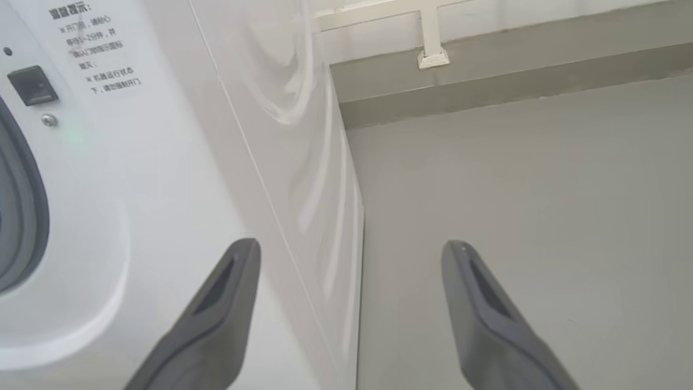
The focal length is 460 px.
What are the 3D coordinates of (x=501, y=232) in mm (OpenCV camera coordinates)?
(250, 60, 748)

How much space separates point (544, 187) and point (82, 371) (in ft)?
2.411

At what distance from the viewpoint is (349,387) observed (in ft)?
1.739

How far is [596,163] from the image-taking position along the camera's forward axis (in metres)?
0.829

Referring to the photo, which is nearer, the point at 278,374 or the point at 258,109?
the point at 258,109

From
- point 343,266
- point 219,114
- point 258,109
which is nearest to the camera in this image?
point 219,114

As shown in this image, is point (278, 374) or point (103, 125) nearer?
point (103, 125)

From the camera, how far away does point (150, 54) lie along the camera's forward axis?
0.778ft

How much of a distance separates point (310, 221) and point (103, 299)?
0.197 meters

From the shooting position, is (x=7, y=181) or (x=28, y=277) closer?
(x=7, y=181)

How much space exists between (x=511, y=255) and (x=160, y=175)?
0.566 meters

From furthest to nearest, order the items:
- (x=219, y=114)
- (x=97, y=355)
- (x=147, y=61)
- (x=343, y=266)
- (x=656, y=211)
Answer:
(x=656, y=211) → (x=343, y=266) → (x=97, y=355) → (x=219, y=114) → (x=147, y=61)

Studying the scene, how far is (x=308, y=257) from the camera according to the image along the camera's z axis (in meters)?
0.439

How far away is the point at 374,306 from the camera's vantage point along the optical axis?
27.04 inches

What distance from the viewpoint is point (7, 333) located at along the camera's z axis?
42.3 centimetres

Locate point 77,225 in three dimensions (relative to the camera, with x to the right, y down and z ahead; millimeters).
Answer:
(-200, 23, 337)

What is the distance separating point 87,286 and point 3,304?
0.333 feet

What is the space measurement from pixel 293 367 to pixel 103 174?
22.0 centimetres

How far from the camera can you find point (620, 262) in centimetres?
63.7

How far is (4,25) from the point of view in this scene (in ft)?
0.822

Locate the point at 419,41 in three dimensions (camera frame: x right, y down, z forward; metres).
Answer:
(0.194, -0.408, 1.247)

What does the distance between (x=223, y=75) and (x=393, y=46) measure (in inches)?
40.65

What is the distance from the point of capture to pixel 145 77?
244 millimetres
